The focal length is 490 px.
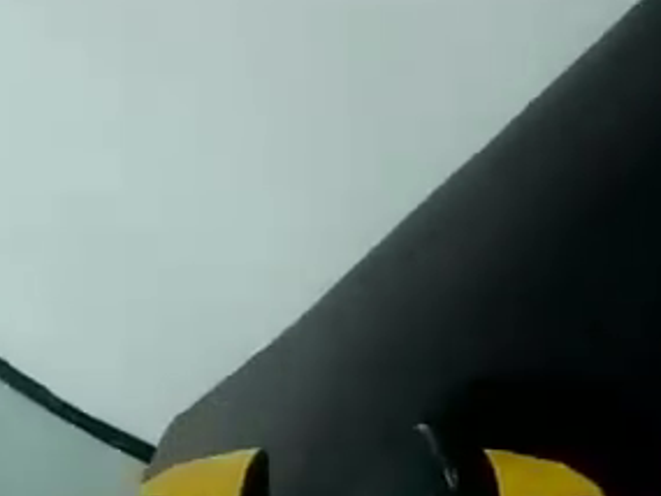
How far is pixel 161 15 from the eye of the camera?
1.358 feet

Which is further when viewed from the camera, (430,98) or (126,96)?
(126,96)

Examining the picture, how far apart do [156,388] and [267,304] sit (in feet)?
1.440

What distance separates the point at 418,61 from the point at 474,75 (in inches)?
1.93

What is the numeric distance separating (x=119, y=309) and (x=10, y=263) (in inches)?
10.84

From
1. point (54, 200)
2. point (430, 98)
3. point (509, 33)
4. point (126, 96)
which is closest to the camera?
point (509, 33)

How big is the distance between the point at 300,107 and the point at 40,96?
359mm

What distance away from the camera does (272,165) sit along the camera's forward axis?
1.712 feet

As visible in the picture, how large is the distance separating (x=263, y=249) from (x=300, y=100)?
0.233 meters

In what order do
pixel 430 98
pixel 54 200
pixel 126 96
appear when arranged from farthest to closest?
pixel 54 200
pixel 126 96
pixel 430 98

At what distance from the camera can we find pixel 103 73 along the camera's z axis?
1.581ft

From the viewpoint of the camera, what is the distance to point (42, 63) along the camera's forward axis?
0.491m

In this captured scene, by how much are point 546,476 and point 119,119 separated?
56.3cm

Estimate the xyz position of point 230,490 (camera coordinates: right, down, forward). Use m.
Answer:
(-0.021, 0.048, 0.088)

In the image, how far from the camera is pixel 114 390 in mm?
970

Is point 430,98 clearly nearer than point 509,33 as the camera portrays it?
No

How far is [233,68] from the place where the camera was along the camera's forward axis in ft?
1.451

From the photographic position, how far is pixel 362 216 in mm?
543

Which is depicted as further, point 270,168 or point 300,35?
point 270,168

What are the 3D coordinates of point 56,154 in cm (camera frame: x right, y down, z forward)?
(-38.3, -12.4, 59.8)

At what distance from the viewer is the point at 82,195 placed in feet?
2.102

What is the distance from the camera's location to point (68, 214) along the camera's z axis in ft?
2.218

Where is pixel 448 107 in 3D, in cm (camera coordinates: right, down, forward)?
(10.4, -12.5, 41.6)
